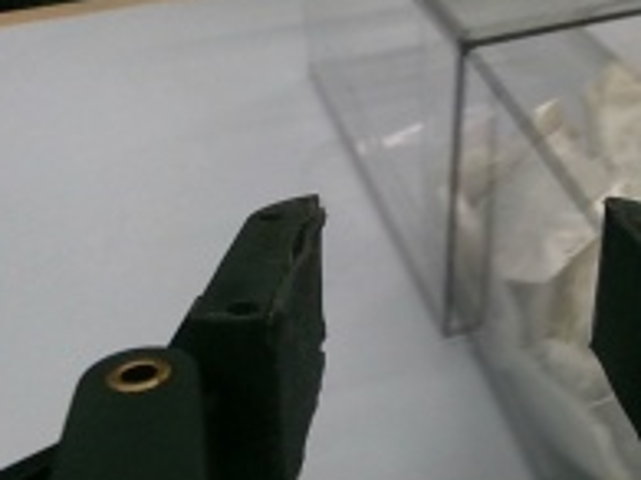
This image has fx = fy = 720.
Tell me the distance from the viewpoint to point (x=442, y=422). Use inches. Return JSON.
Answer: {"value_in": 8.6}
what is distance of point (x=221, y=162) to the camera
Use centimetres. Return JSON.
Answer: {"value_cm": 32.1}
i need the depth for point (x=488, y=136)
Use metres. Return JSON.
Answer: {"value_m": 0.178}
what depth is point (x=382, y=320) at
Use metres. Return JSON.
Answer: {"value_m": 0.250}
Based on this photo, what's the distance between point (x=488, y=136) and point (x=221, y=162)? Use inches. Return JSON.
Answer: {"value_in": 6.6}
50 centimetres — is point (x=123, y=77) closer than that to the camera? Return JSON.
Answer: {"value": true}
